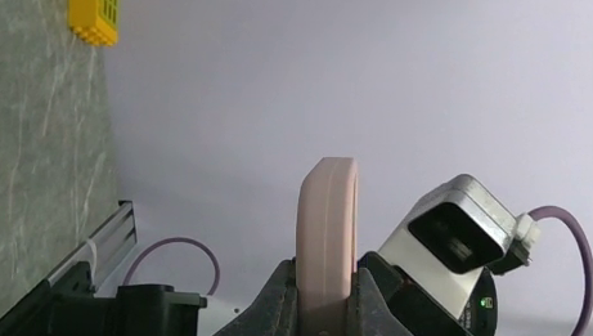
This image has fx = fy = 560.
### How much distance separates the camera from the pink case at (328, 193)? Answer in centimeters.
Its depth is about 11.6 centimeters.

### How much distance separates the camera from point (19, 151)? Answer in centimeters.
Its depth is about 54.3 centimeters.

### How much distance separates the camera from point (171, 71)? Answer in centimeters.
Its depth is about 78.9 centimeters.

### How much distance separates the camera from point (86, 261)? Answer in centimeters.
Its depth is about 67.8 centimeters.

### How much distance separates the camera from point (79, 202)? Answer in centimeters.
Its depth is about 67.4 centimeters.

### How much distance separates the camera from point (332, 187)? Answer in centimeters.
Its depth is about 11.7 centimeters.

